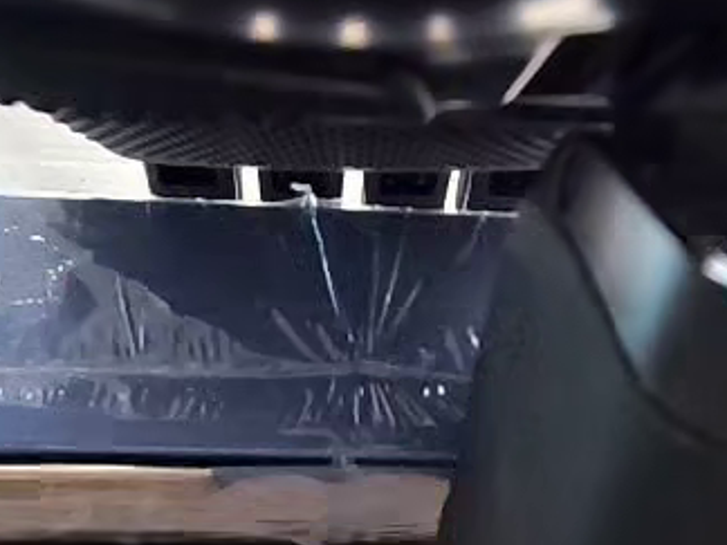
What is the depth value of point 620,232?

around 5.0 cm

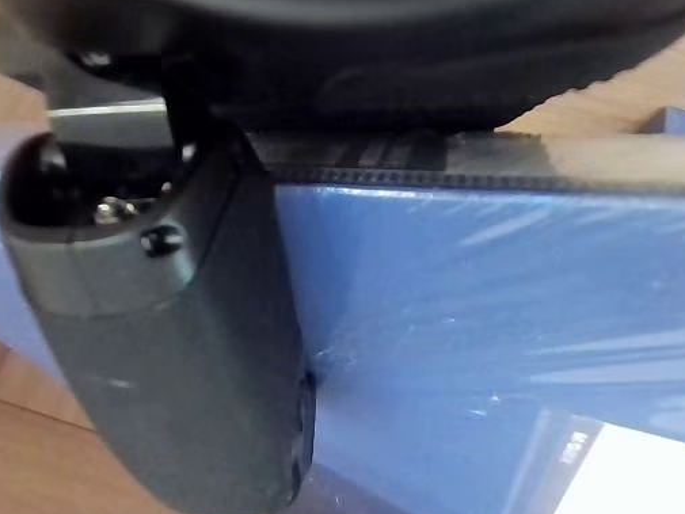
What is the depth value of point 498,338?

around 8.1 cm

